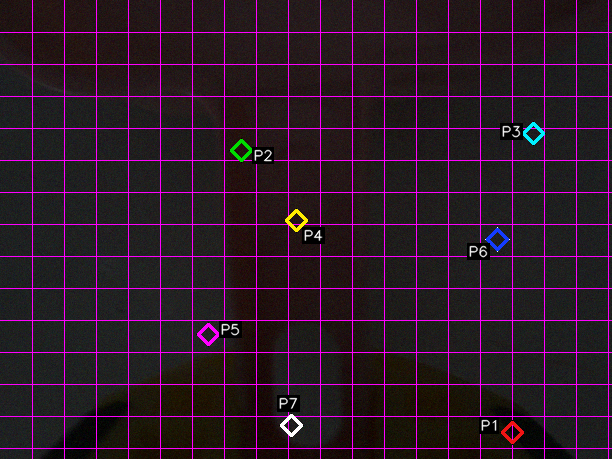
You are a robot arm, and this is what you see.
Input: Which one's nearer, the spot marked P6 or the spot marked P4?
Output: the spot marked P4
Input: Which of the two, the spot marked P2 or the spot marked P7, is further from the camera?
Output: the spot marked P7
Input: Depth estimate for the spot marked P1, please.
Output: 59 mm
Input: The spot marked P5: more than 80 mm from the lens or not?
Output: yes
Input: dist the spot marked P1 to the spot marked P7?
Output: 94 mm
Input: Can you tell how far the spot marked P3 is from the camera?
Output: 124 mm
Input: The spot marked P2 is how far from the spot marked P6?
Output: 98 mm
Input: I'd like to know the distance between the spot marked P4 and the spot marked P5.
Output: 82 mm
